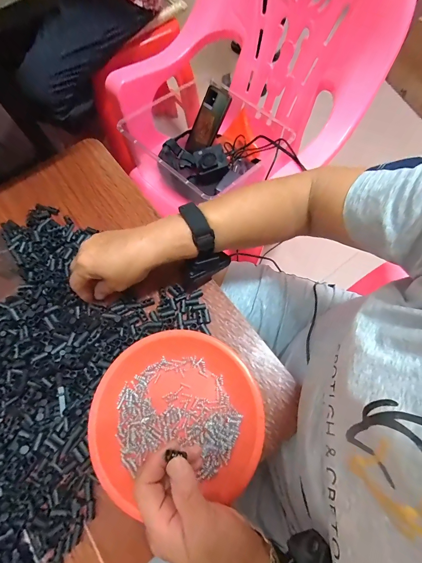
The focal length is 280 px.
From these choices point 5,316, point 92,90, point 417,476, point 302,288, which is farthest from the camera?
point 92,90

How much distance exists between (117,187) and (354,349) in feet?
1.376

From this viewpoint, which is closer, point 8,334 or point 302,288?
point 8,334

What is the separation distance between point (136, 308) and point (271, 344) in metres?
0.228

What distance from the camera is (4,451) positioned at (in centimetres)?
31.4

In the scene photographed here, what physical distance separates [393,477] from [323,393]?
0.317 feet

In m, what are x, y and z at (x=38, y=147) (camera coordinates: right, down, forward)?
(-0.317, -0.245, 0.510)

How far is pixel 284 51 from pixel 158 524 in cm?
84.7

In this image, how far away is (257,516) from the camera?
1.256ft

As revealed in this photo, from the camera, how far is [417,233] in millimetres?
216

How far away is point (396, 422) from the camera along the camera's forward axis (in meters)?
0.189

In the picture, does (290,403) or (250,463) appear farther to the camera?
(290,403)

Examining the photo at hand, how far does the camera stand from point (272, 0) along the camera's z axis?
587mm

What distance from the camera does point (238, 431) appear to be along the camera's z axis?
0.322 metres

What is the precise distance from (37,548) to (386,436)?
37.0 cm

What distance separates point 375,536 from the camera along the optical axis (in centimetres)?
18.7

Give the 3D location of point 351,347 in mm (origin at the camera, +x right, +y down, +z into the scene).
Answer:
(124, 58, 246)

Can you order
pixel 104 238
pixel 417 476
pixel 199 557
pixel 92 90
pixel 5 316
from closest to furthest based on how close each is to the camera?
pixel 417 476, pixel 199 557, pixel 104 238, pixel 5 316, pixel 92 90

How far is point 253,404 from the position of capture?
0.324 m

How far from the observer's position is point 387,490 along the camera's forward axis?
18.3 cm

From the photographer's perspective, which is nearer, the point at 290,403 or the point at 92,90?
the point at 290,403

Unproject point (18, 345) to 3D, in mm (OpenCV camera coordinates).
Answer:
(-248, 82, 358)

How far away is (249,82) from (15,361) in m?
0.779
